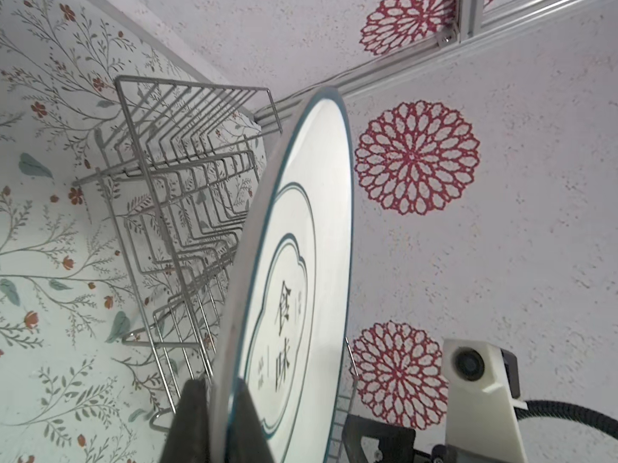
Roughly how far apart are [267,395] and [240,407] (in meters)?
0.07

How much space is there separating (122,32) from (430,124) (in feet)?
1.90

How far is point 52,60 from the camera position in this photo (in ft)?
0.95

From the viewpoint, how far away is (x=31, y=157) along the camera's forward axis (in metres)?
0.26

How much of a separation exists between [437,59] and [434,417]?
0.60m

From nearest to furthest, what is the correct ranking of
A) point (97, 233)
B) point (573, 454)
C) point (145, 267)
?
point (97, 233), point (145, 267), point (573, 454)

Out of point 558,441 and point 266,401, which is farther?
point 558,441

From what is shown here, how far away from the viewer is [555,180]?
69.1 centimetres

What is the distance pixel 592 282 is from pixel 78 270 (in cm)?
72.1

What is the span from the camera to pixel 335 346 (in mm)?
233

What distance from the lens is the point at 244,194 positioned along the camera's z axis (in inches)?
25.24

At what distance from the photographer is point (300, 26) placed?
0.59m

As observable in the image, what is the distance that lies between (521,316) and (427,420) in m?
0.23

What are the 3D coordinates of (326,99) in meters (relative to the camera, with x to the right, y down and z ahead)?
(0.006, -0.049, 0.143)

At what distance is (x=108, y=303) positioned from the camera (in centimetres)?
31.3

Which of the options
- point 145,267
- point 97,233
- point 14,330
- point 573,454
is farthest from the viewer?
point 573,454

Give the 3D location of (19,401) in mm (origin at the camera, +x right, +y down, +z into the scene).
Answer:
(-208, 118, 227)

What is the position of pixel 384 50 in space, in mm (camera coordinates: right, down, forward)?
(137, -333, 724)

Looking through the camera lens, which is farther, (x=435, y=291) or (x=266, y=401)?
(x=435, y=291)

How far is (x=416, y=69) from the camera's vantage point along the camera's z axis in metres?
0.75

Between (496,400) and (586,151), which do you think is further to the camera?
(586,151)

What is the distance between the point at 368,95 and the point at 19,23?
65.4 centimetres

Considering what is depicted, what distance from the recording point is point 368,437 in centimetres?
29.2
